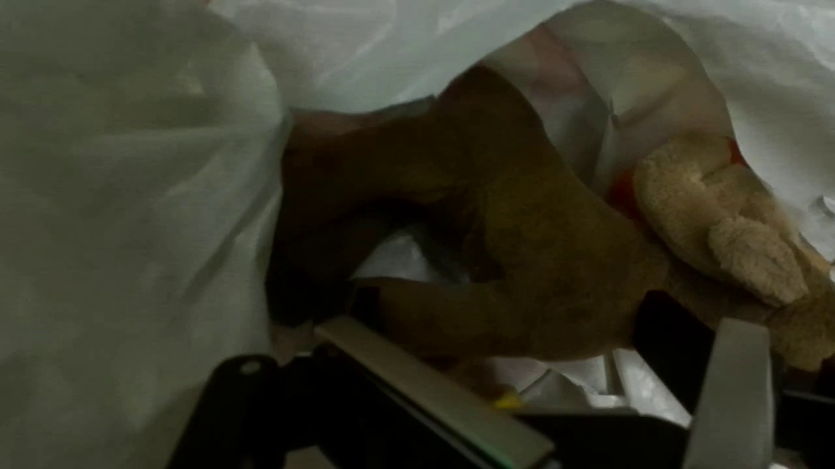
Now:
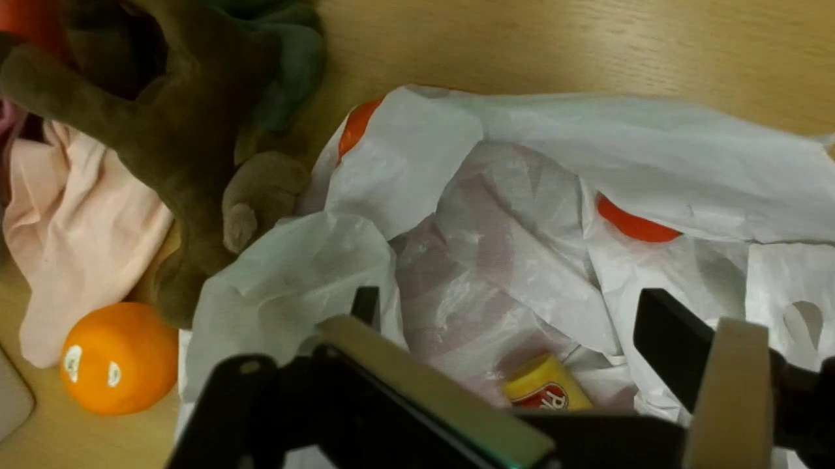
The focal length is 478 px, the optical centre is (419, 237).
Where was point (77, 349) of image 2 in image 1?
out of view
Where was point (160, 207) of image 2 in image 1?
out of view
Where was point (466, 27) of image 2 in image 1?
out of view
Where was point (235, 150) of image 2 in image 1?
out of view
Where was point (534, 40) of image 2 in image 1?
out of view
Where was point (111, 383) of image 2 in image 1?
out of view
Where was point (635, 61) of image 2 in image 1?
out of view
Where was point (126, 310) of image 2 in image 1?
out of view
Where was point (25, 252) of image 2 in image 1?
out of view
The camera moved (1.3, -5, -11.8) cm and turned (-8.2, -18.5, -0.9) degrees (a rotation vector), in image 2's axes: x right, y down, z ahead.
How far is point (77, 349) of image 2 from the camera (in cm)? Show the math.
In image 1: out of view, so can't triangulate
Depth ≈ 30.9 cm
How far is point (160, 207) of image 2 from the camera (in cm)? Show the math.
In image 1: out of view, so can't triangulate
Depth ≈ 33.3 cm
